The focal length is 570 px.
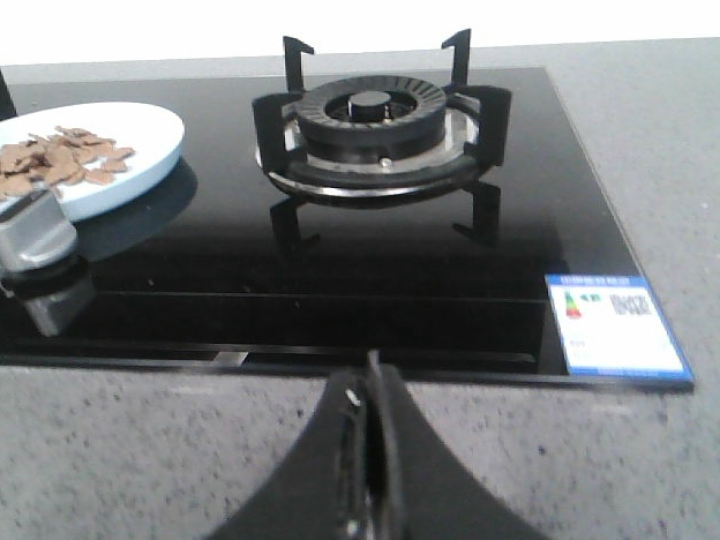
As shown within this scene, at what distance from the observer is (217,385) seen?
0.807 ft

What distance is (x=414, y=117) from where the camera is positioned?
388mm

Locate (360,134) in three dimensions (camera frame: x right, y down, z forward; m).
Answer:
(0.000, -0.090, 0.377)

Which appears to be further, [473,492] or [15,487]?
[15,487]

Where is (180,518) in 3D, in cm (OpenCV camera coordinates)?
(-6.1, 8.5, 19.7)

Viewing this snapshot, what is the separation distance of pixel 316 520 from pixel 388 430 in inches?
0.83

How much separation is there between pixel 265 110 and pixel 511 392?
8.80 inches

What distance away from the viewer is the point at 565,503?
194 millimetres

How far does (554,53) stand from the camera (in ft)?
1.998

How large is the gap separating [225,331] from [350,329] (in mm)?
59

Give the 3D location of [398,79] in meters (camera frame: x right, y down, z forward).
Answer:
(0.031, -0.153, 0.455)

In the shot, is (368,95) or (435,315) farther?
(368,95)

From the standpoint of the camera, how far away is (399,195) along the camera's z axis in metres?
0.363

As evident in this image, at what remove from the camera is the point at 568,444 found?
0.213 metres

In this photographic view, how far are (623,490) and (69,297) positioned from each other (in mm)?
267

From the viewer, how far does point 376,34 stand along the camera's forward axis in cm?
65.7

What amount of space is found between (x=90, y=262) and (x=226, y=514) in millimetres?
185

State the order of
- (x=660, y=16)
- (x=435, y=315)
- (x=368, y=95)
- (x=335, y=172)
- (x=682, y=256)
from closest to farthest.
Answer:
(x=435, y=315) → (x=682, y=256) → (x=335, y=172) → (x=368, y=95) → (x=660, y=16)

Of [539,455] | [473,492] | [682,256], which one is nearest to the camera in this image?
[473,492]

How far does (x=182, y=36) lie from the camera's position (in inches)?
26.63

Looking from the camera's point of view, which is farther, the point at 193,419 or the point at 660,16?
the point at 660,16

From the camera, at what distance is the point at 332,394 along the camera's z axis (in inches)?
3.85

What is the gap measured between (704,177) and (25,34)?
29.28 inches
